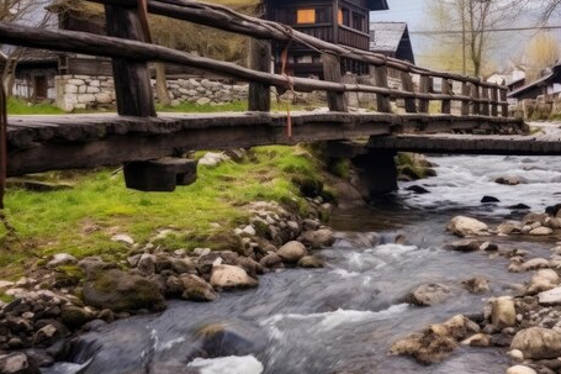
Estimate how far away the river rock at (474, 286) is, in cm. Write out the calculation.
Edge pixels: (461, 284), (489, 283)
Actual size ≈ 25.8 cm
Apparent size = √((489 - 461)² + (284 - 283)²) = 28 px
Focal length ≈ 640 px
Depth = focal length · actual size / apparent size = 640 · 25.8 / 28 = 589.7 cm
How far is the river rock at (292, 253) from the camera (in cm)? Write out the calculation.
Edge pixels: (282, 260), (303, 244)
Actual size ≈ 31.5 cm
Apparent size = √((303 - 282)² + (260 - 244)²) = 26 px
Depth = focal length · actual size / apparent size = 640 · 31.5 / 26 = 775.4 cm
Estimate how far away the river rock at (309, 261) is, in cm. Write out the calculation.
Edge pixels: (297, 263), (324, 263)
Actual size ≈ 30.2 cm
Apparent size = 324 - 297 = 27 px
Depth = focal length · actual size / apparent size = 640 · 30.2 / 27 = 715.9 cm
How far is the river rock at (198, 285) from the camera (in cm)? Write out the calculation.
Edge pixels: (181, 295), (216, 295)
Actual size ≈ 33.3 cm
Apparent size = 216 - 181 = 35 px
Depth = focal length · actual size / apparent size = 640 · 33.3 / 35 = 608.9 cm
